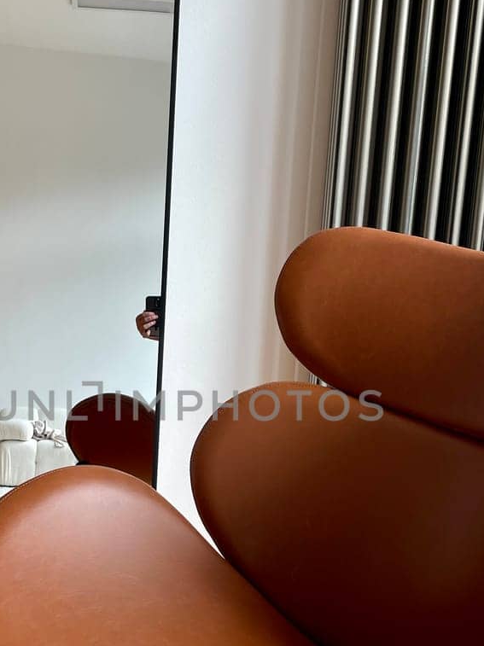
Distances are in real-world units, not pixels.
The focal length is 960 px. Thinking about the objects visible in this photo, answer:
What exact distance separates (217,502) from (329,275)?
15.2 inches

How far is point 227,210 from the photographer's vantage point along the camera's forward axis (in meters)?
2.19

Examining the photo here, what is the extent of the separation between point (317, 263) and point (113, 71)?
84cm

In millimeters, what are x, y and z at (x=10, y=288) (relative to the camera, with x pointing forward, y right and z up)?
(2039, -493, 72)

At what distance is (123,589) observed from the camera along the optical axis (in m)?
1.26

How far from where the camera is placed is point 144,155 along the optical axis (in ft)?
6.88

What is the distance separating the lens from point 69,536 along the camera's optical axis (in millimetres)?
1279

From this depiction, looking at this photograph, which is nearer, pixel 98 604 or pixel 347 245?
pixel 98 604

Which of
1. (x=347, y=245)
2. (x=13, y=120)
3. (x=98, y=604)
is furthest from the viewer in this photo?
(x=13, y=120)

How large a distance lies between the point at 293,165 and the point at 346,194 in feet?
0.46

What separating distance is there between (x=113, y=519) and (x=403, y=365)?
466 millimetres

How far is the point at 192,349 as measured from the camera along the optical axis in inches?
85.7

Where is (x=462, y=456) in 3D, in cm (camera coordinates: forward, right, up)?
(129, 29, -18)

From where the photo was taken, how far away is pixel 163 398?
215 cm

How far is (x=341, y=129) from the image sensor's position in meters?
2.12

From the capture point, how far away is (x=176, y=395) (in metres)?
2.16

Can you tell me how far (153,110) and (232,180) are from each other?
235 millimetres

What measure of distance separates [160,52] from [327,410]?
40.0 inches

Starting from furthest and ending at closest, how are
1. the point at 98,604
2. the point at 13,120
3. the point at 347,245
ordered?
1. the point at 13,120
2. the point at 347,245
3. the point at 98,604

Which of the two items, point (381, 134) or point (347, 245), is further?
point (381, 134)

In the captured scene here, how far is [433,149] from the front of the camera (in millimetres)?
2124

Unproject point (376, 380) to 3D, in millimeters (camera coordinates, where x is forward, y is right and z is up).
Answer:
(1401, 194, -84)

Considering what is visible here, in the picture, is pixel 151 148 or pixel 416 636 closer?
pixel 416 636
